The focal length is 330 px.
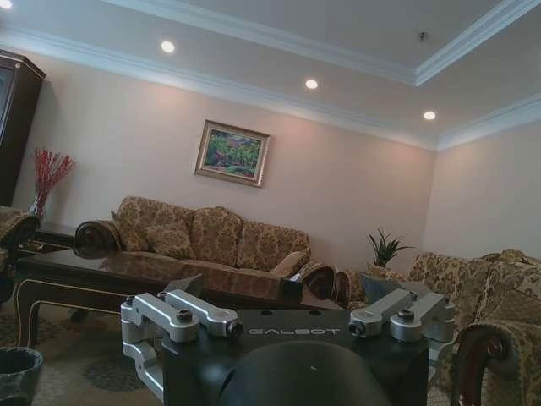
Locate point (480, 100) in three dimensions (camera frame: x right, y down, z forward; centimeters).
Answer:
(212.8, -104.6, 325.8)

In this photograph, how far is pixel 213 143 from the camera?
152.20 inches

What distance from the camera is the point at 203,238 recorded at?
347.6 centimetres

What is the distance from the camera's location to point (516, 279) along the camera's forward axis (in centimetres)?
199.8

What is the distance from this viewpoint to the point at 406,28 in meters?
2.62

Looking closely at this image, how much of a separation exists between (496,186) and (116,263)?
3.50 m

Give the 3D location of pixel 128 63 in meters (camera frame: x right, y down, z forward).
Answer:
(-1.574, -1.631, 3.764)

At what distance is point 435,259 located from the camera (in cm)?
270.4

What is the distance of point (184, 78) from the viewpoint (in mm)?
3862

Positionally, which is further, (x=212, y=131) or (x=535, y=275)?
(x=212, y=131)

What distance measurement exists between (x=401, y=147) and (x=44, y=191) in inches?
164.13

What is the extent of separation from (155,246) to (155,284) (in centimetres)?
153.7

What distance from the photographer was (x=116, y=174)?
3.68 metres

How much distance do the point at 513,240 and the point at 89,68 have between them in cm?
468.0

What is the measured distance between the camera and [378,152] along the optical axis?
4204 millimetres

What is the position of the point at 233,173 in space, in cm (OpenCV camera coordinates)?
(-38.3, -37.0, 389.0)

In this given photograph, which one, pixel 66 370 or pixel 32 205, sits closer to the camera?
pixel 66 370

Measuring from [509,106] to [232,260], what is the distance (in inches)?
125.55

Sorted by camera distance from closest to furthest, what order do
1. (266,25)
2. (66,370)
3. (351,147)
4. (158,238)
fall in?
1. (66,370)
2. (266,25)
3. (158,238)
4. (351,147)

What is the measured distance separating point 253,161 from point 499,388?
308.5cm

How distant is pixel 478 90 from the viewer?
3.10 meters

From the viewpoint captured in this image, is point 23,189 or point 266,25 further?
point 23,189

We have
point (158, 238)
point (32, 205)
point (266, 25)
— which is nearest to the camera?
point (266, 25)
